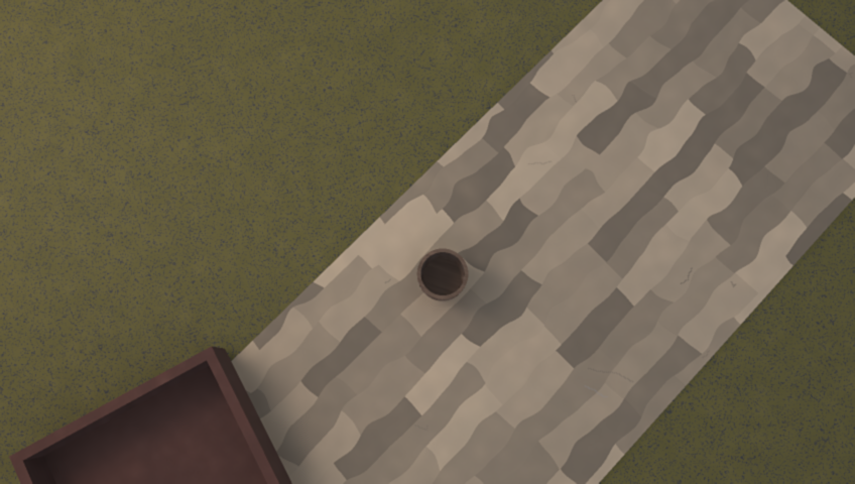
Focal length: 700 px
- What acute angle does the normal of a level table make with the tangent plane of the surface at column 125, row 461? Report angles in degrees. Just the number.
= 90
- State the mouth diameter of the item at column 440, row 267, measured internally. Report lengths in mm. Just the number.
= 26
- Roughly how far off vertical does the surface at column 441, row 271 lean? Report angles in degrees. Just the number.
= 90
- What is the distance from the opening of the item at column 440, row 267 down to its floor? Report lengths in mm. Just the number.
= 18
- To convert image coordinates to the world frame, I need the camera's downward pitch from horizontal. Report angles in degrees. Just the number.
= 79
